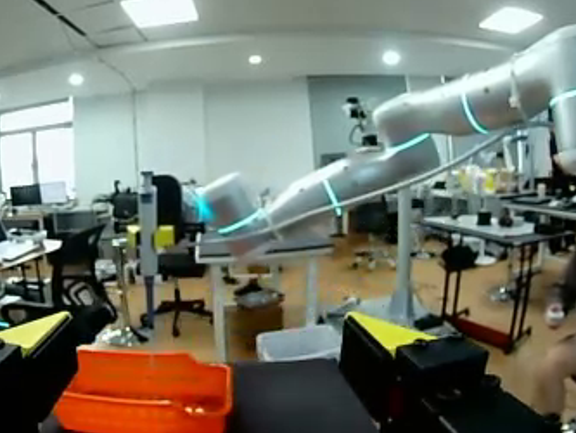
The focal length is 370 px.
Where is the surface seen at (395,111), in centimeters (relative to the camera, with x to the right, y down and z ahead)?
(20.9, -19.0, 65.8)

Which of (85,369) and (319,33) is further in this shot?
(319,33)

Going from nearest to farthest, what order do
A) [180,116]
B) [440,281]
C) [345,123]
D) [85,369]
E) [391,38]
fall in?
[85,369] < [440,281] < [391,38] < [180,116] < [345,123]

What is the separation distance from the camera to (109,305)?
1.708 meters

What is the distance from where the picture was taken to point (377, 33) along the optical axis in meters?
3.779

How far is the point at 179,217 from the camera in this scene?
564 mm

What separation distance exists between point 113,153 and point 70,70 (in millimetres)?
1599

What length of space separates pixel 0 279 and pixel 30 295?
24.23 inches

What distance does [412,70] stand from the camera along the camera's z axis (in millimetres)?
5249

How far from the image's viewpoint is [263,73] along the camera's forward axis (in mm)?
4995

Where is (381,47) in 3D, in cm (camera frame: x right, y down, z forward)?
(124.4, -202.0, 412.4)

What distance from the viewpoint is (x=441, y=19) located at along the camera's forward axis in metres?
3.395

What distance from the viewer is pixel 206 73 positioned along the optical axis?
4700mm

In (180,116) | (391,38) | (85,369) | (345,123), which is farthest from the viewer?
(345,123)

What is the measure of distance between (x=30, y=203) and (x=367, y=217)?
5.037 meters

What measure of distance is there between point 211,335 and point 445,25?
156.67 inches

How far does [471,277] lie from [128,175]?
4.664 m

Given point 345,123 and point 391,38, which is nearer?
point 391,38

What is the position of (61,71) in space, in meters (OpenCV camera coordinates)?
(-2.645, -1.726, 3.520)

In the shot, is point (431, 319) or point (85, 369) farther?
point (431, 319)

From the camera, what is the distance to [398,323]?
2.362 m

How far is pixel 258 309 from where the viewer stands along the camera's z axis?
2327 mm

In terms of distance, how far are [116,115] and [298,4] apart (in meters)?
3.285
